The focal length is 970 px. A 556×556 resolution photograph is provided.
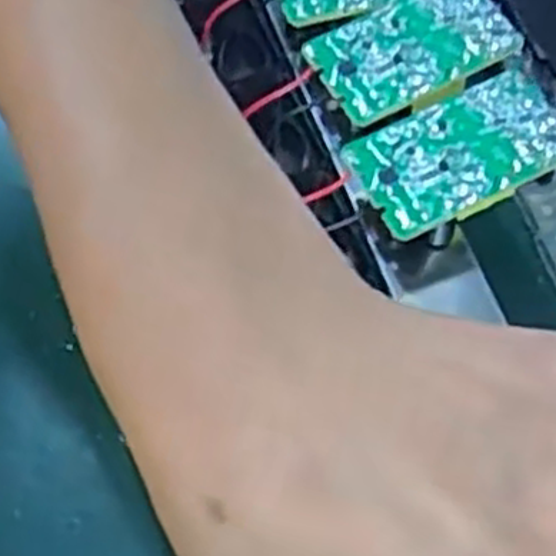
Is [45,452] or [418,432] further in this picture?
[45,452]

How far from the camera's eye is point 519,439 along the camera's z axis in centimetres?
18.2

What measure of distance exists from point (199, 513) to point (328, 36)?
0.186m

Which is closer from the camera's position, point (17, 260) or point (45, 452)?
point (45, 452)

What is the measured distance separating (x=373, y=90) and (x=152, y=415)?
0.158m

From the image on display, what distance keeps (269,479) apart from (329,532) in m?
0.015

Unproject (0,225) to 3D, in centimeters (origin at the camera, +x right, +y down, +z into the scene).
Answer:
(-11.5, -2.2, 40.4)

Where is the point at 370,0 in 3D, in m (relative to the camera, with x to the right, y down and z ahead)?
(0.031, -0.093, 0.329)

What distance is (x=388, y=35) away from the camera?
1.044 ft

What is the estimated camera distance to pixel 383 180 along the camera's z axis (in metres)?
0.290

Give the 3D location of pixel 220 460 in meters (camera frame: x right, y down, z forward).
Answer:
(-0.011, 0.035, 0.183)

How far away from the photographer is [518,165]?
0.292 meters

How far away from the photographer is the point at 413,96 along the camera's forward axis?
0.307 meters

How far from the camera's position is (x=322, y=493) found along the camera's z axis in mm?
176

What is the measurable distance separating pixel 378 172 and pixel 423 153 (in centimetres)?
1.6

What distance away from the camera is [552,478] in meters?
0.179

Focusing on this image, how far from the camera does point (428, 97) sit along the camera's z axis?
12.03 inches

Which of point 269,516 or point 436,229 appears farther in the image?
point 436,229

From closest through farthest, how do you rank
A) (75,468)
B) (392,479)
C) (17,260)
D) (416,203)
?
(392,479), (416,203), (75,468), (17,260)

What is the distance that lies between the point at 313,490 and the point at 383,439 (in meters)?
0.016

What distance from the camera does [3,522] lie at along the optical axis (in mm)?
332

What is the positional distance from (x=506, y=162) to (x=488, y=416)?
127 millimetres

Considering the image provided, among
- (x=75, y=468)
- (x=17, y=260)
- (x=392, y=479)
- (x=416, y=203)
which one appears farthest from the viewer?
(x=17, y=260)
